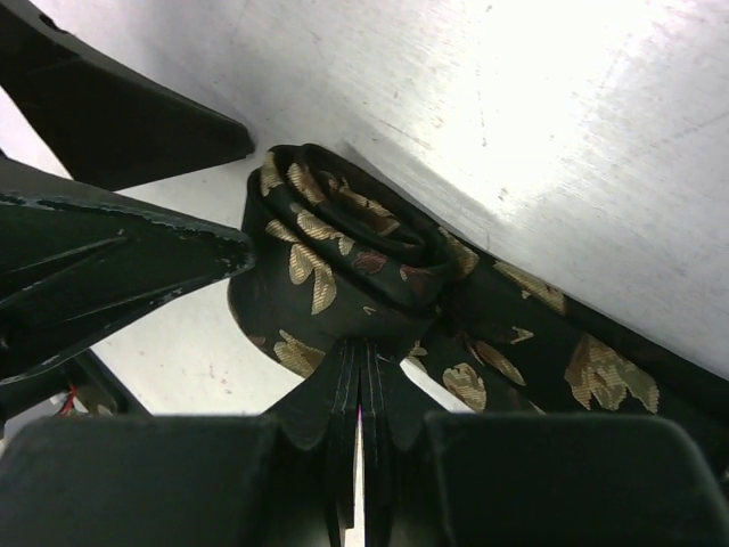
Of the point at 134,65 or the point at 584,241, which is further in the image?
the point at 134,65

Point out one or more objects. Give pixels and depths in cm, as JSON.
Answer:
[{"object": "small coil", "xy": [332, 244], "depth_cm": 13.4}]

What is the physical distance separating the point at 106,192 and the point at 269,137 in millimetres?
84

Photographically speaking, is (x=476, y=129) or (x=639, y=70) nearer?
(x=639, y=70)

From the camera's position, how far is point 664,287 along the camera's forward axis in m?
0.124

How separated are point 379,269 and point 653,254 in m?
0.076

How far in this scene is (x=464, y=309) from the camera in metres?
0.149

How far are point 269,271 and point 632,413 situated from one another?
0.116 m

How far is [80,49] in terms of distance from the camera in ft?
0.525

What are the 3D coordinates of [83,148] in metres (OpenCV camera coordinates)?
(-0.111, -0.049, 0.177)

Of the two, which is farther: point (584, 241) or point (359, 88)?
point (359, 88)

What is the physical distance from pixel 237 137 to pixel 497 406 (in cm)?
14.9

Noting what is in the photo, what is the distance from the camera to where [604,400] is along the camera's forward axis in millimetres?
131

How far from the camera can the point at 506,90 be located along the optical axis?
0.130 metres

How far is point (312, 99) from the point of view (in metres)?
0.169

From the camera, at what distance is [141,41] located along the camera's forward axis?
0.697 feet

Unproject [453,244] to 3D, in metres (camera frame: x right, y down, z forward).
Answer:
(0.031, -0.009, 0.150)

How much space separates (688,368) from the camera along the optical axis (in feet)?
0.405
